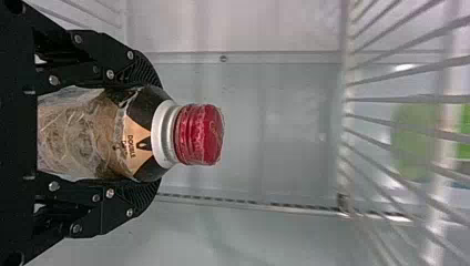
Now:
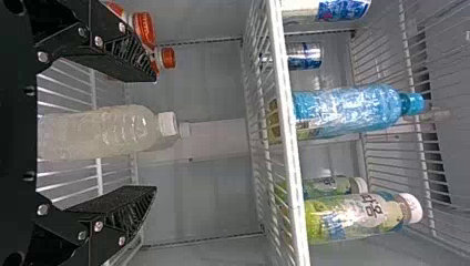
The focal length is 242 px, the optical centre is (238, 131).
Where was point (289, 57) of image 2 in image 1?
out of view
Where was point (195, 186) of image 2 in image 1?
[226, 107]
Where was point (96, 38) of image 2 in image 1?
moved
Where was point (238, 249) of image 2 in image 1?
[292, 239]
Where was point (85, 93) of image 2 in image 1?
out of view
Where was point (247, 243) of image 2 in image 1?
[310, 227]
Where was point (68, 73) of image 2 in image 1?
out of view
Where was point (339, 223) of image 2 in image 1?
out of view
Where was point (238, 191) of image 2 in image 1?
[303, 126]
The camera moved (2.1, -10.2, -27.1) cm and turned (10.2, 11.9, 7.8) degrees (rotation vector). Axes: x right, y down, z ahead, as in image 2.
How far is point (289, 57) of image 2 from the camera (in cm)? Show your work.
Match in image 1: out of view, so can't triangulate
Estimated depth ≈ 45.0 cm
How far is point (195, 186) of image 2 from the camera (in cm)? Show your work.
Match in image 1: (226, 107)
Lens distortion: small
With the camera's turn undone = (226, 107) rotated by (-10.2, -11.9, -7.8) degrees = (174, 156)
Shift in y = 156 − 186 = -30 px
Pixels from centre = 156 − 131 = 25 px
Depth = (focal length × move down − pixels from centre × move ahead) ÷ shift = (242 × (-10.2) − 25 × (-27.1)) ÷ (-30) = (-2468.4 − (-677.5)) ÷ (-30) = -1790.9 ÷ (-30) = 59.7 cm
